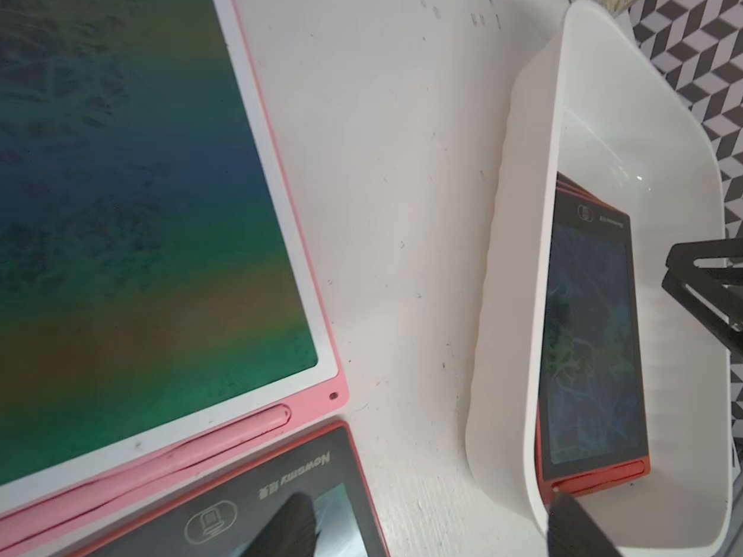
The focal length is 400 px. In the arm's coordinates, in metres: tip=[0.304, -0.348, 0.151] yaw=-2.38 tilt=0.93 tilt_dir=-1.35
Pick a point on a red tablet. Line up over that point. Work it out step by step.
Red tablet: pixel (590, 450)
Spot straight below the gripper: (263, 471)
Error right in the image: about 0.230 m
Error up in the image: about 0.002 m
Image right, in the arm's axes = (cos(yaw), sin(yaw)) = (cos(-2.38), sin(-2.38)) = (-0.724, -0.690)
Image up, in the arm's axes = (-sin(yaw), cos(yaw)) = (0.690, -0.724)
Move = error right * image right + error up * image up = 0.230 * (-0.724, -0.690) + 0.002 * (0.690, -0.724) = (-0.165, -0.160) m
Goal = tip + move = (0.304, -0.348) + (-0.165, -0.160) = (0.139, -0.508) m
Distance to move = sqrt((-0.165)^2 + (-0.160)^2) = 0.230 m
Already lined up (within 0.02 m)? 0.230 >= 0.02, so no
